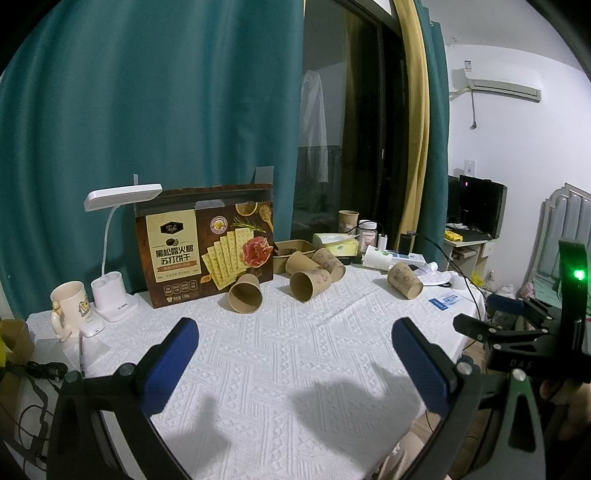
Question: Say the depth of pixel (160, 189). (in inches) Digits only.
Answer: 14.6

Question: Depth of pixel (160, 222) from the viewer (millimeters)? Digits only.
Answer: 427

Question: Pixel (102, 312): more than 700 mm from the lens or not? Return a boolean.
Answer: false

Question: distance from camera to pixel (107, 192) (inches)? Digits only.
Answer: 10.3

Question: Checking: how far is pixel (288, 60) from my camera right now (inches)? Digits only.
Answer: 20.2

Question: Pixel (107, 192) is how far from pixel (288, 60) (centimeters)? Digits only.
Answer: 57.1

